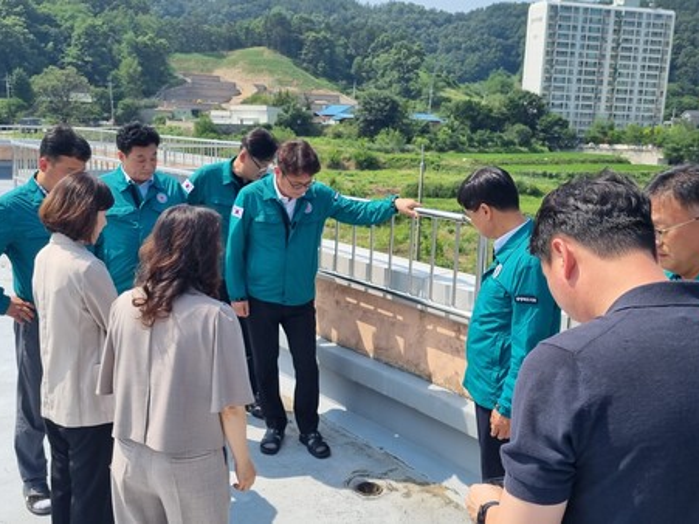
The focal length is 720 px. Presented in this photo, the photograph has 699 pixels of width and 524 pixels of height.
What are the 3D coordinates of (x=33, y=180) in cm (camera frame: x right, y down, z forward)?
(-128, -33, 293)

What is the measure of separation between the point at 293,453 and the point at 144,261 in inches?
69.4

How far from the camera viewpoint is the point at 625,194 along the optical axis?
1.11 metres

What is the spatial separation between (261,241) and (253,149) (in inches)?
22.8

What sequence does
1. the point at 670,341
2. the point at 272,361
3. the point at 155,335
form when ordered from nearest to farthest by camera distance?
the point at 670,341, the point at 155,335, the point at 272,361

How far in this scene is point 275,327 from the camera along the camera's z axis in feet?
11.4

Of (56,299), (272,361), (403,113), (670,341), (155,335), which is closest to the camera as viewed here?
(670,341)

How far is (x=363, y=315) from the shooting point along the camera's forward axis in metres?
3.80

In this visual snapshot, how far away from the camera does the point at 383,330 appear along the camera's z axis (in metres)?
3.68

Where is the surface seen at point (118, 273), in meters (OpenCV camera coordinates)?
(-1.04, 0.05, 3.25)

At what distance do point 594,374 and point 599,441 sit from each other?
0.30ft

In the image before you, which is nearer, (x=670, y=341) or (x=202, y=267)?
(x=670, y=341)

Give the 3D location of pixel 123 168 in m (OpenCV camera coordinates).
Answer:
(-1.07, -0.44, 3.42)

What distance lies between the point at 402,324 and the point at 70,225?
1.79 meters

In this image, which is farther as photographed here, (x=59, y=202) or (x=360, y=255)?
(x=360, y=255)

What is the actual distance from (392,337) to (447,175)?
50.7 meters

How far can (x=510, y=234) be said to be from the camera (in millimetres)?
2337

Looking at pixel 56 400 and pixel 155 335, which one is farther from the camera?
pixel 56 400

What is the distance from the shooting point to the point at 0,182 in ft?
40.0

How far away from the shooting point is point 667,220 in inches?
74.4

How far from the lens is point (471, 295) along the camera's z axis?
3.13 meters

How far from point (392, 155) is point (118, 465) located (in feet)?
189

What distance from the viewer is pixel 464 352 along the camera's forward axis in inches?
126
